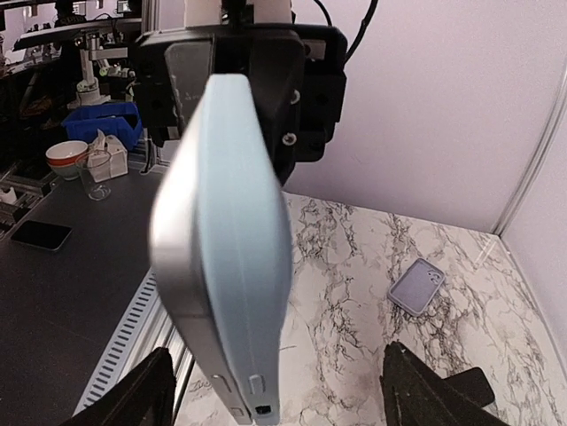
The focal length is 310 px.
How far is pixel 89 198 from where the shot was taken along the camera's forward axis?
623mm

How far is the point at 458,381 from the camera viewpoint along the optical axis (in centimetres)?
36.8

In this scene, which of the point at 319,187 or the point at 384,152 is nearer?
the point at 384,152

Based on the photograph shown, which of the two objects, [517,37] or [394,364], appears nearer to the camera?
[394,364]

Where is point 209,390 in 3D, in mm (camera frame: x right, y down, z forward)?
(-86, 231, 341)

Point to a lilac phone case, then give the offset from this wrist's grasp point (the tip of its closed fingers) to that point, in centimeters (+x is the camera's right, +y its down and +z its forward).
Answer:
(416, 286), offset (27.1, 9.4, 44.4)

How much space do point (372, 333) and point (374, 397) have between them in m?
0.112

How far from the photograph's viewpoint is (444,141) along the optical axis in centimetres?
67.1

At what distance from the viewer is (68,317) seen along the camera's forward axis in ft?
1.253

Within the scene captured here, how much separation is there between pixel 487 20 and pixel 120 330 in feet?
3.105

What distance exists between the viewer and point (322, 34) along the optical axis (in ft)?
0.413

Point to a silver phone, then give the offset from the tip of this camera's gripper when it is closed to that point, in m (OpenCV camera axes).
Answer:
(173, 293), offset (-0.016, -0.040, -0.053)

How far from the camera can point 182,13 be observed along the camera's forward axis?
57.7cm

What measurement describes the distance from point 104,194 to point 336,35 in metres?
0.671

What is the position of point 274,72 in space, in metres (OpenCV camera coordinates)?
(-0.001, -0.049, 0.100)

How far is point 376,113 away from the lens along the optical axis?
661mm

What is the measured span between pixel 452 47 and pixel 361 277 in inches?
21.53

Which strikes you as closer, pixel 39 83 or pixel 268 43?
pixel 268 43

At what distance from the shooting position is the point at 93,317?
39.5 centimetres
